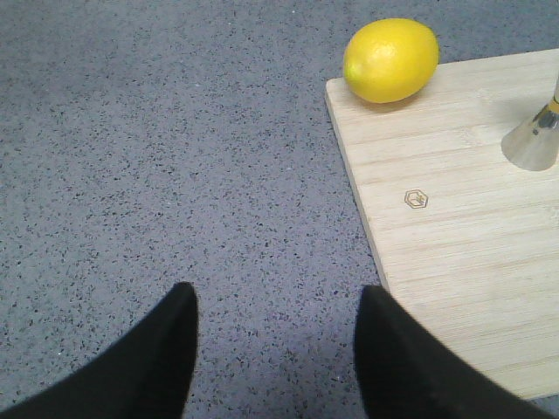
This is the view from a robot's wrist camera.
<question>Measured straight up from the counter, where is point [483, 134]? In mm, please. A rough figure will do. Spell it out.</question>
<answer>seventeen millimetres</answer>
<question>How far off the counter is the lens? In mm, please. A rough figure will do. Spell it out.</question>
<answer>two hundred ninety-six millimetres</answer>
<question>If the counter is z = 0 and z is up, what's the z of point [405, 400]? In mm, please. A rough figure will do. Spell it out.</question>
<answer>two hundred five millimetres</answer>
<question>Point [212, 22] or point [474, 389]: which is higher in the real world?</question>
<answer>point [474, 389]</answer>
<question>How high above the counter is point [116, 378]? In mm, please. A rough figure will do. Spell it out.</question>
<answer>two hundred eighteen millimetres</answer>
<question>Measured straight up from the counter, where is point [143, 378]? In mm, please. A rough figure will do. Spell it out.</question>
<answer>two hundred seventeen millimetres</answer>
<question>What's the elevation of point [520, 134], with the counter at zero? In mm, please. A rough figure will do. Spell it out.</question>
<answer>thirty millimetres</answer>
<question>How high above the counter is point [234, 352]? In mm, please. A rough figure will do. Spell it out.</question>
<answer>zero millimetres</answer>
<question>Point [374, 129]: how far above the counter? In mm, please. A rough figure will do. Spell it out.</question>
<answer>nineteen millimetres</answer>
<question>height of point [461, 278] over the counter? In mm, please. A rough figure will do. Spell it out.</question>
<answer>eighteen millimetres</answer>
